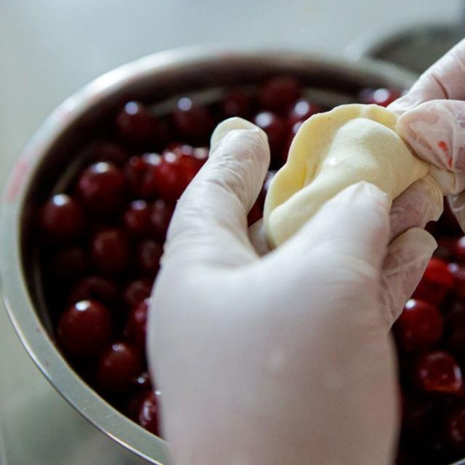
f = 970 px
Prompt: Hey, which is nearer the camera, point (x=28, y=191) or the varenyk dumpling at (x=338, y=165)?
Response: the varenyk dumpling at (x=338, y=165)

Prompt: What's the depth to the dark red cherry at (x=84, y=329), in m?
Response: around 0.368 meters

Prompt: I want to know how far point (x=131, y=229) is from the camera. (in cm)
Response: around 40.8 centimeters

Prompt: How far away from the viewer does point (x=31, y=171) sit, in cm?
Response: around 39.7 centimeters

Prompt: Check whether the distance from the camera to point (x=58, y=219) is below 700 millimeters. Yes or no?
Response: yes

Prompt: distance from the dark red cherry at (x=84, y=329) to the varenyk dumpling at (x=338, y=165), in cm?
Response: around 12.4 centimeters

